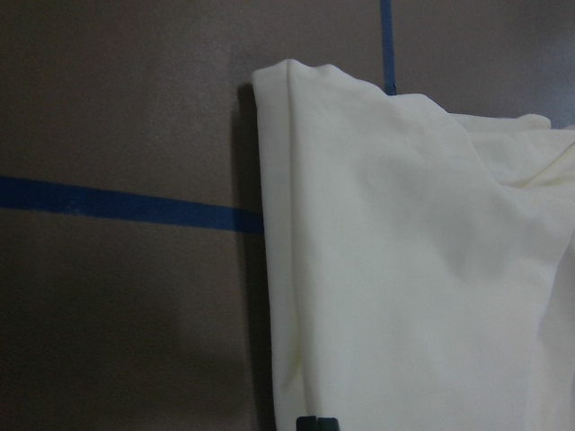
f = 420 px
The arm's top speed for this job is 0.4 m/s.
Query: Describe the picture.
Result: A folded piece of white cloth lies on a dark brownish-grey surface marked with blue lines, with a small dark tip showing at the bottom edge.
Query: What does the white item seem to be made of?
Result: It seems to be made of soft fabric.
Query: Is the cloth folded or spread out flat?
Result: The cloth looks folded, with layers visible along its left edge.
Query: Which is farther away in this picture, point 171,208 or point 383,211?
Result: point 383,211
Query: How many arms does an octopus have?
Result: An octopus has eight arms.
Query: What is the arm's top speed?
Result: 0.4 m/s
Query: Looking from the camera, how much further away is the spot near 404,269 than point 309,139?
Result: approx. 3.4 centimetres
